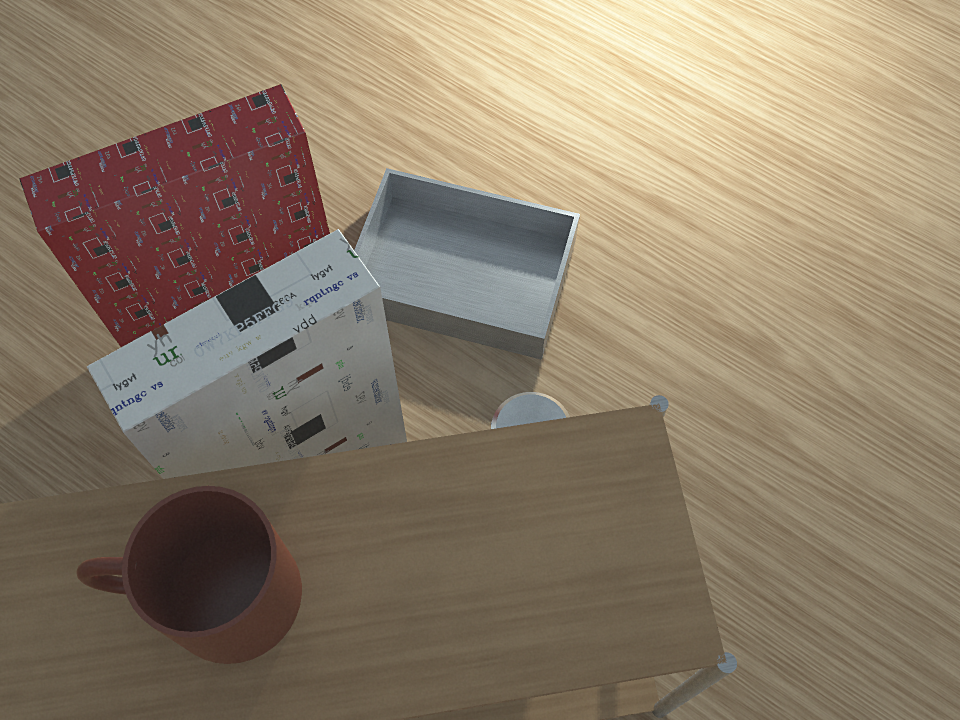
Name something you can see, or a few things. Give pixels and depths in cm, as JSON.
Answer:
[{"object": "tray", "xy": [467, 261], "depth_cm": 101.1}]

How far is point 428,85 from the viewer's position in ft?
3.643

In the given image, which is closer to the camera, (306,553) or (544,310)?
(306,553)

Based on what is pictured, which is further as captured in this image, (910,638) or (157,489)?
(910,638)

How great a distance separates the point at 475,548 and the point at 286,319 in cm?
18.9

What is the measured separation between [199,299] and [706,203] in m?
0.517

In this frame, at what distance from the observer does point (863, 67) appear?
112.3cm

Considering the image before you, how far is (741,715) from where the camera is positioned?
0.831m

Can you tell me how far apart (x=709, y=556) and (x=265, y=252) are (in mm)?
466

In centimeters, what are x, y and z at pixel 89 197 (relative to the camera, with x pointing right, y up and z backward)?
(-28.1, 11.7, -72.8)

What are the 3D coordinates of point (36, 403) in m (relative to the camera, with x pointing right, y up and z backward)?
(-0.415, -0.041, -0.948)

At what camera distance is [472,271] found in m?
1.006

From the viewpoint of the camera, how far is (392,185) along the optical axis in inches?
40.35

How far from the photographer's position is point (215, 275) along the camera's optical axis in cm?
85.7

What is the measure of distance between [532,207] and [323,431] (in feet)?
1.099

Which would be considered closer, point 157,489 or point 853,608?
point 157,489

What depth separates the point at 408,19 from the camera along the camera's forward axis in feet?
3.776

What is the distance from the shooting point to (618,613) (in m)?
0.620
